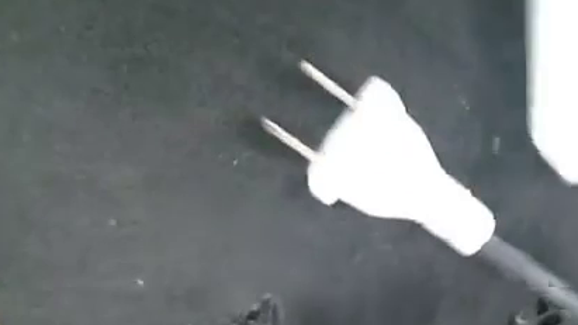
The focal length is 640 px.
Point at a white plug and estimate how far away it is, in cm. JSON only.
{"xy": [376, 163], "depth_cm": 12.8}
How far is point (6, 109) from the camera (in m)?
0.125
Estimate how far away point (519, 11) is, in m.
0.120
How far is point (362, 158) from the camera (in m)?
0.128
